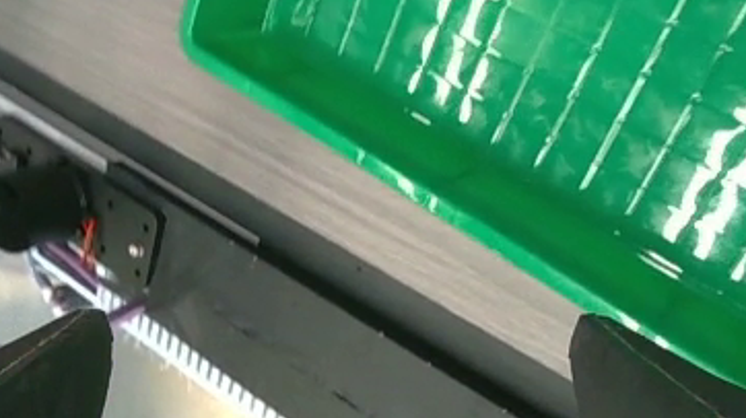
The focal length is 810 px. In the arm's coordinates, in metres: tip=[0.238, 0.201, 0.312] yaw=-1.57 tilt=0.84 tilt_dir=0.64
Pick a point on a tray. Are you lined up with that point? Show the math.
Tray: pixel (648, 3)
Spot straight below the gripper: (684, 148)
Error right in the image ≈ -0.023 m
Error up in the image ≈ 0.068 m
Image right, in the arm's axes = (cos(yaw), sin(yaw)) = (cos(-1.57), sin(-1.57)) = (0.001, -1.000)
Image up, in the arm's axes = (-sin(yaw), cos(yaw)) = (1.000, 0.001)
Move = error right · image right + error up · image up = -0.023 · (0.001, -1.000) + 0.068 · (1.000, 0.001) = (0.068, 0.023) m
Goal = tip + move = (0.238, 0.201) + (0.068, 0.023) = (0.306, 0.224) m
Distance to move = √(0.068² + 0.023²) = 0.072 m
Lined up (within 0.02 m)? 0.072 ≥ 0.02, so no
